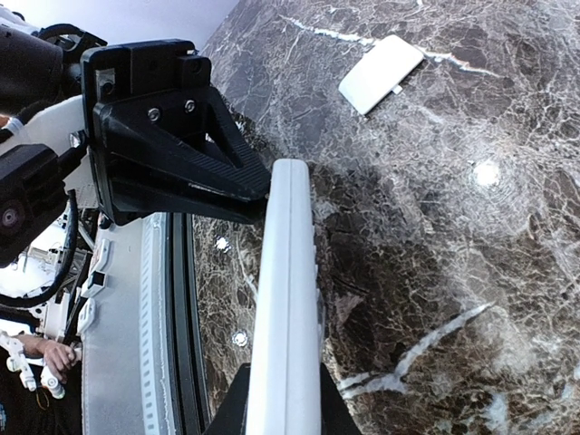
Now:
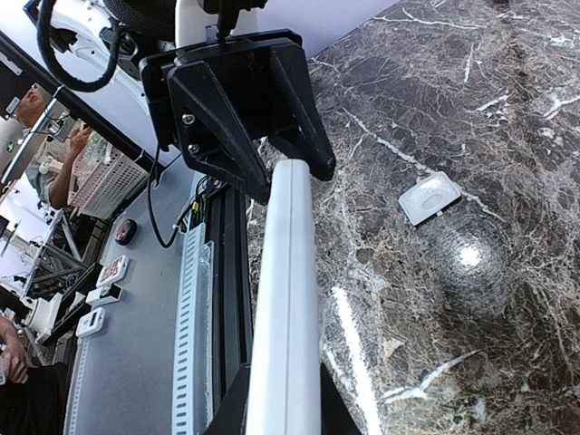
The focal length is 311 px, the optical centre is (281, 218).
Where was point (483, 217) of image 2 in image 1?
[464, 77]
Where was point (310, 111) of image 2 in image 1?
moved
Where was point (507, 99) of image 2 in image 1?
out of view
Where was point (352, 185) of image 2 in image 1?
[288, 90]
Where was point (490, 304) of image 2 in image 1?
[502, 215]
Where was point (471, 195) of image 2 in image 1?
[441, 54]
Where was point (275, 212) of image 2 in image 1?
moved
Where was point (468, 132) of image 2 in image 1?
out of view
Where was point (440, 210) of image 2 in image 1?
[398, 85]
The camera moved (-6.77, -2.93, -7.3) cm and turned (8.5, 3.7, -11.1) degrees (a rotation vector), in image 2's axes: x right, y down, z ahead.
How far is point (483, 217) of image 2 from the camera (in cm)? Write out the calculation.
Same point in image 1: (464, 77)
Lens distortion: too large to triangulate
Depth by eye ≈ 20.4 cm
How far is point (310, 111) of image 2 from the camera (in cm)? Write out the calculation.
Same point in image 1: it moved, so can't triangulate
Depth by eye ≈ 14.2 cm
